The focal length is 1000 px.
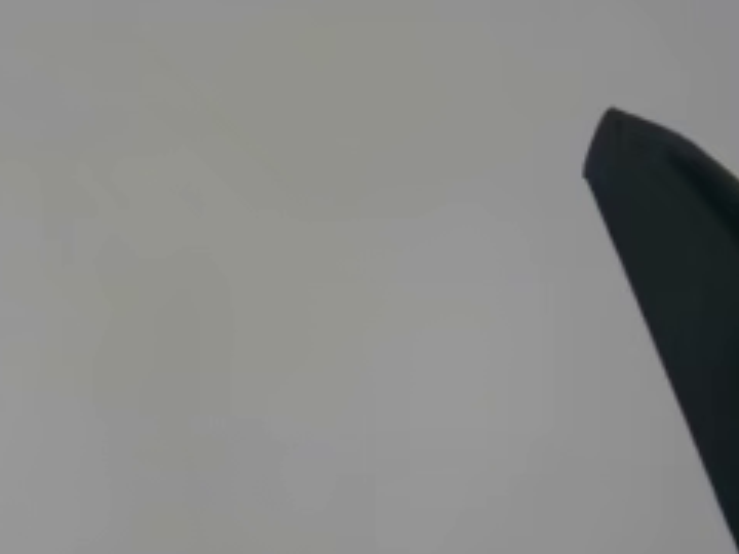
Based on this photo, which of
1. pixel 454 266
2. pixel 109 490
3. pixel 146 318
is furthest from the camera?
pixel 454 266

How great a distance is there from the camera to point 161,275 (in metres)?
0.29

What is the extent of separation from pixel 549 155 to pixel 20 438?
19.8 cm

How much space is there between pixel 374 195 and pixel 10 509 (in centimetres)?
15.2

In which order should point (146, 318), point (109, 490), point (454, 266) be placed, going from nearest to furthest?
point (109, 490), point (146, 318), point (454, 266)

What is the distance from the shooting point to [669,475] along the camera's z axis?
275 mm

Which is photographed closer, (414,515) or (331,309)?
(414,515)

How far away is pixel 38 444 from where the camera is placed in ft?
0.81

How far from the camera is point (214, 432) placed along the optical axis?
0.849 ft

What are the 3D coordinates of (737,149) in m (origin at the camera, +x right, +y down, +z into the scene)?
(0.119, -0.044, 0.368)

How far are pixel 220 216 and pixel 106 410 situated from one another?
79 mm

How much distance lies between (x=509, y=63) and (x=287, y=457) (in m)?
0.19

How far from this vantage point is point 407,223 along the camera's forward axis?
1.051 feet

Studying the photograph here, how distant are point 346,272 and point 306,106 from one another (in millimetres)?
77

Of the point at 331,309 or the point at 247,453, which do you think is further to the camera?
the point at 331,309

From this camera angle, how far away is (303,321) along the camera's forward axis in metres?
0.29

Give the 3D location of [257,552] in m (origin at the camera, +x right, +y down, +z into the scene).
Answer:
(-0.027, 0.064, 0.240)

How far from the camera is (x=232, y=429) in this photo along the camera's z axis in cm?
26.1

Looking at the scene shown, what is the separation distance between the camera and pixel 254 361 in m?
0.28

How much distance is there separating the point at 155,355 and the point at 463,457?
0.08 meters

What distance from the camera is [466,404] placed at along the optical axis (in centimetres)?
27.9

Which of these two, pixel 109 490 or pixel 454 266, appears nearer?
pixel 109 490

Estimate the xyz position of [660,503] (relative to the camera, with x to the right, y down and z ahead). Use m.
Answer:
(0.067, 0.053, 0.269)
